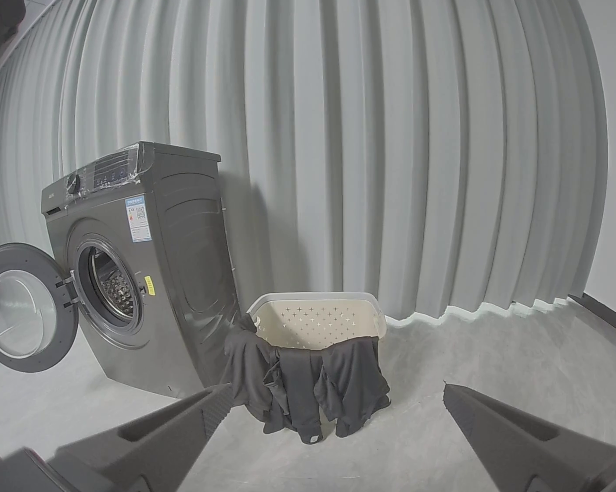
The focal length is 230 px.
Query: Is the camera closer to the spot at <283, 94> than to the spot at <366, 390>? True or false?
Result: false
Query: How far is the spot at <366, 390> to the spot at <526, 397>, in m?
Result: roughly 0.674 m
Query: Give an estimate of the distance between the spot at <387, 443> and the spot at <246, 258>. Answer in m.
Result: roughly 0.937 m
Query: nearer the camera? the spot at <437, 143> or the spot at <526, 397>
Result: the spot at <526, 397>
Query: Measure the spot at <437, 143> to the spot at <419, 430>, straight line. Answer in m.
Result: roughly 1.126 m
